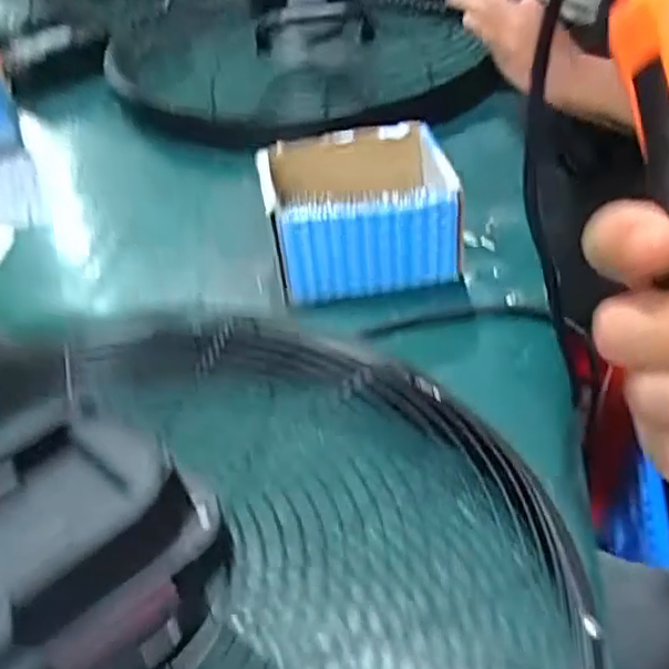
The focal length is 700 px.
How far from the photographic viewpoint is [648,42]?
0.715 feet

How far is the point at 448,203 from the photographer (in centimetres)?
51.6

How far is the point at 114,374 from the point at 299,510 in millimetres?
160

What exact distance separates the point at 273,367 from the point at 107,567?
21.5 centimetres

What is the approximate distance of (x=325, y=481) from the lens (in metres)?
0.42

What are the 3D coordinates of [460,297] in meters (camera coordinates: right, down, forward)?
(0.094, -0.021, 0.525)

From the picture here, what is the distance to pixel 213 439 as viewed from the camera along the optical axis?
43.1 cm

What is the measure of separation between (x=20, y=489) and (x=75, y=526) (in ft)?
0.11

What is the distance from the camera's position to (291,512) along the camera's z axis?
402 mm

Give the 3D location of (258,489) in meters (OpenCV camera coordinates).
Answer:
(-0.043, 0.094, 0.412)

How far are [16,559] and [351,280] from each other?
33.2cm

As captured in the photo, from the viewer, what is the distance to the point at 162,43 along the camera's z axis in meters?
0.86

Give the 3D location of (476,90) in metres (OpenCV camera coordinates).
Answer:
(0.152, -0.236, 0.788)

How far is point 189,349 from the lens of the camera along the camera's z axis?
0.47m

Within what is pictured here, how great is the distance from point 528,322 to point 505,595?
21.6 centimetres

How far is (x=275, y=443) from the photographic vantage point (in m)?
0.43

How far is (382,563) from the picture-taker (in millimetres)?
369

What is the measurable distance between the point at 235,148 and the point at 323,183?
18.4 cm
